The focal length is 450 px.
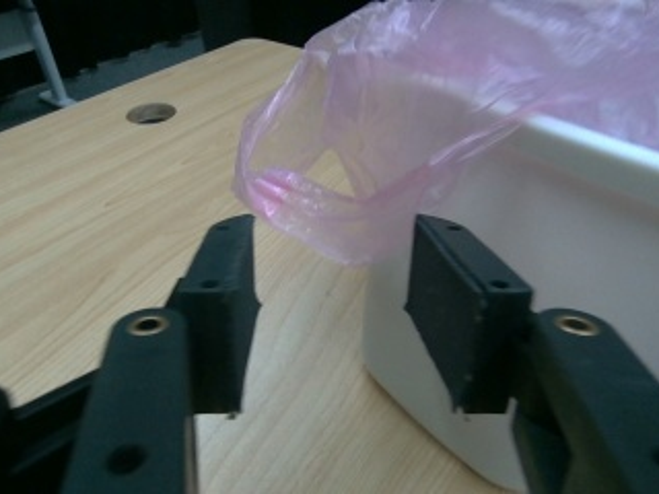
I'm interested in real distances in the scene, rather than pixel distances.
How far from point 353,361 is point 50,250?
0.21m

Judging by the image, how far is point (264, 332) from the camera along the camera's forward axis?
24.5 cm

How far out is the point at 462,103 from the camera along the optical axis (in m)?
0.13

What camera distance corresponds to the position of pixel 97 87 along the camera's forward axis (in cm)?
205.8

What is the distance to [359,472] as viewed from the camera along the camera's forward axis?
192 millimetres

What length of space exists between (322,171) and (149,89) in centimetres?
25.6

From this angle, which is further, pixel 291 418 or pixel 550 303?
pixel 291 418

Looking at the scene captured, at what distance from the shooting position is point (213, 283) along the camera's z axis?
0.08m

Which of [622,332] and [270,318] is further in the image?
[270,318]

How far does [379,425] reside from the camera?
209mm

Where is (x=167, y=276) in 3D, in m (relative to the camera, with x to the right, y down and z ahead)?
(-0.101, 0.019, 0.273)

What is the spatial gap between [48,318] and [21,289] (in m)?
0.04

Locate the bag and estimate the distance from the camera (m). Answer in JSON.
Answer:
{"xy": [437, 83], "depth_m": 0.133}

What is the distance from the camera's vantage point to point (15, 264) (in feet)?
0.90

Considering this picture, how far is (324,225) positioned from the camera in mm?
154

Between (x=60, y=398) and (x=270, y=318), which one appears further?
(x=270, y=318)

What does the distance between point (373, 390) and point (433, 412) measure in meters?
0.04

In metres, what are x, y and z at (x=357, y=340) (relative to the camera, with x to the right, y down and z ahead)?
(0.015, 0.051, 0.245)
